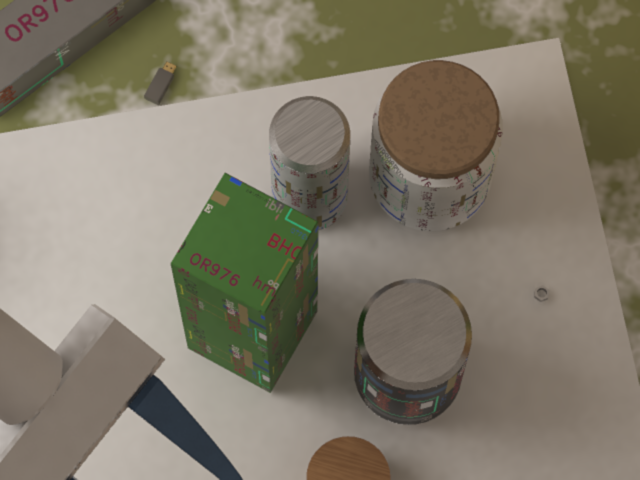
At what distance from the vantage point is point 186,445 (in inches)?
48.87

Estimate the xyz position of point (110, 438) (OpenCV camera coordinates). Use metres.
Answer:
(-0.143, 0.135, 1.562)

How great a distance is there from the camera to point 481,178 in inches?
60.11

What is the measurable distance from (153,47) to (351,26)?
0.14 m

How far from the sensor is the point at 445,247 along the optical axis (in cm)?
160.3

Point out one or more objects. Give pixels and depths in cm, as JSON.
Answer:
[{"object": "jar", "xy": [434, 145], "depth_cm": 149.6}]

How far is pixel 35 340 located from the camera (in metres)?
1.19

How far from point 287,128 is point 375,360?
161 millimetres

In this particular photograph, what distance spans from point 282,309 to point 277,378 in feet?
0.47

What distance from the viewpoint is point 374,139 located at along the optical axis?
1.52 meters

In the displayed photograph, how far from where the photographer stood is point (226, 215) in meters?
1.39

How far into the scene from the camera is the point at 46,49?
63.11 inches

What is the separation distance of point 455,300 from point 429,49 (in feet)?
0.80

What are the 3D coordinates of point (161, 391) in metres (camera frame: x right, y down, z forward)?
(-0.084, 0.081, 1.224)

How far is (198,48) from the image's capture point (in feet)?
5.40

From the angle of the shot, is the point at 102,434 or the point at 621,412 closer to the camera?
the point at 102,434

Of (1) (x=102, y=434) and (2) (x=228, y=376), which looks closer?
(1) (x=102, y=434)

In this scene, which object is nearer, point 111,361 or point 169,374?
point 111,361
